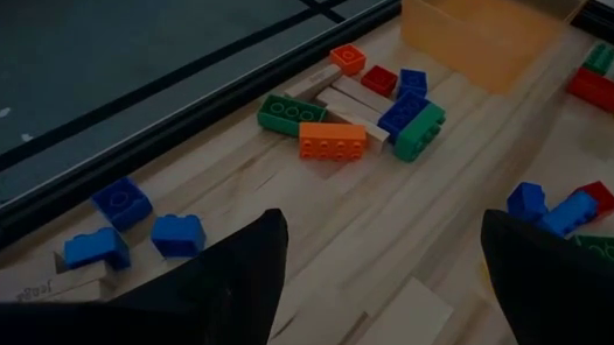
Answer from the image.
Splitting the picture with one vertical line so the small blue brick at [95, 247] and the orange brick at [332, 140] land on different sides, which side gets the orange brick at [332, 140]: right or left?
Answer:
Right.
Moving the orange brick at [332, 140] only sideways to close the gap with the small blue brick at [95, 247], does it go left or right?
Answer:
Left.
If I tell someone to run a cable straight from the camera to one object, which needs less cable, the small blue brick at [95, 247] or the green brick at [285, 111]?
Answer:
The small blue brick.
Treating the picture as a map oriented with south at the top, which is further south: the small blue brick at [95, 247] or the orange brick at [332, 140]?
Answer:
The orange brick.
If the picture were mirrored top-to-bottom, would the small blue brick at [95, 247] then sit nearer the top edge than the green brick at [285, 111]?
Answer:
Yes.
